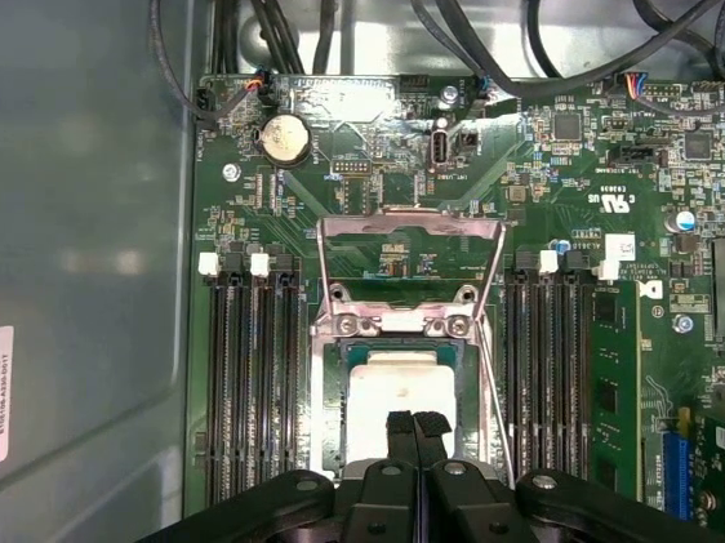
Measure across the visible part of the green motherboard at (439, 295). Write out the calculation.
Actual size: about 22.5 cm
Edges: (190, 293), (714, 298)
Size in the image = sqrt((714 - 190)^2 + (298 - 293)^2) = 524 px
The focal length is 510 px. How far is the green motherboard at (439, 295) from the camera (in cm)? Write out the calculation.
Distance from the camera = focal length * actual size / size in the image = 510 * 22.5 / 524 = 21.9 cm
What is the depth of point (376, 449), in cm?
20.5
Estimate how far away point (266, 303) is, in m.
0.216
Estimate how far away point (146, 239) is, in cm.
18.3
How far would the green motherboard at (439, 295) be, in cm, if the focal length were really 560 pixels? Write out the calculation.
Distance from the camera = focal length * actual size / size in the image = 560 * 22.5 / 524 = 24.0 cm
